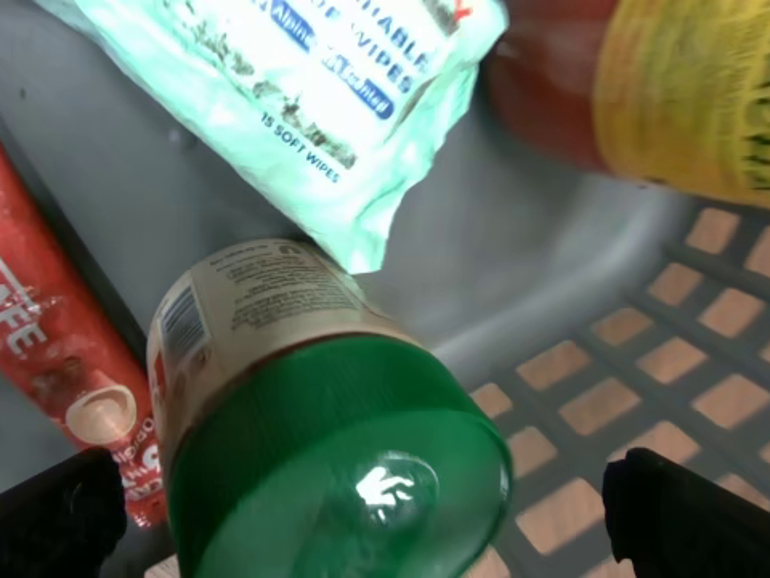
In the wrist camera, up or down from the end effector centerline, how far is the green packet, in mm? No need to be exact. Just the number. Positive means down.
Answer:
-63
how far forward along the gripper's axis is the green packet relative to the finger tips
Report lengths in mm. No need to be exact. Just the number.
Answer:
38
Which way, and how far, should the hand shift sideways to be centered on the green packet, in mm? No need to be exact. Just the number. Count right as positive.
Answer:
-10
